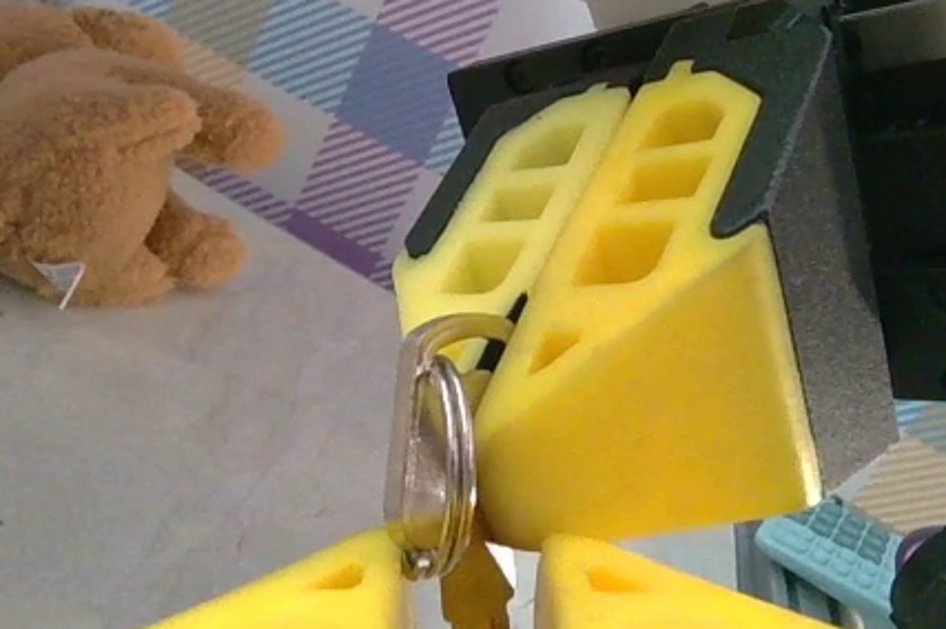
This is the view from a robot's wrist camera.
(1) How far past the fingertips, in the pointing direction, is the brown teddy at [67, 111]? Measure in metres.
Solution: About 0.344 m along the axis.
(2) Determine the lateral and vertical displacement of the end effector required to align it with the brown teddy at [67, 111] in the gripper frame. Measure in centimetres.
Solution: Move the gripper 19.7 cm left and 4.9 cm down.
